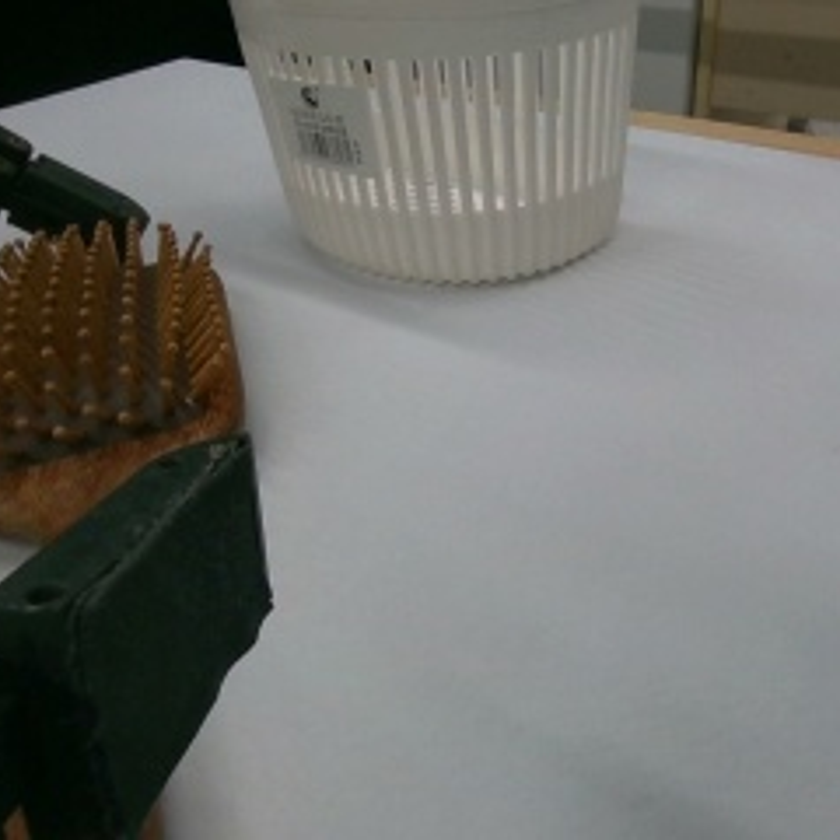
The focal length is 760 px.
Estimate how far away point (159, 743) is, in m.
0.071
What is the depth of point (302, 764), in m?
0.144
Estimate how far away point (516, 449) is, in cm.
21.5
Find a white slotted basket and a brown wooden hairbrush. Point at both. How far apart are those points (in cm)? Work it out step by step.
White slotted basket: pixel (446, 103), depth ≈ 24.5 cm
Brown wooden hairbrush: pixel (75, 376), depth ≈ 20.2 cm
Difference in the image plane ≈ 13.1 cm
Depth difference = 24.5 - 20.2 = 4.3 cm
Straight-line distance = sqrt(difference in the image plane^2 + depth difference^2) = sqrt(13.1^2 + 4.3^2) = 13.8 cm
